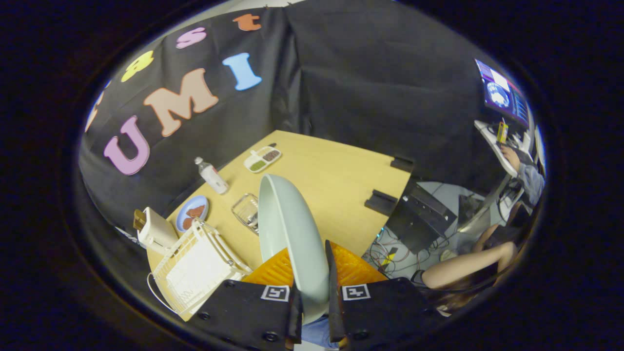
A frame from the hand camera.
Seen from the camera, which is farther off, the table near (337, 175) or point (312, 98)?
point (312, 98)
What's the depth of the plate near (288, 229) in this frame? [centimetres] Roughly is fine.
9
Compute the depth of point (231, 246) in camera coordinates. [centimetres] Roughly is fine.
39
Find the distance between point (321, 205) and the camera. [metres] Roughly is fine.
0.44
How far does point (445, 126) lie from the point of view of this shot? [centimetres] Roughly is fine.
66
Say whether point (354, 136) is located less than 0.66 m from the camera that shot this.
no
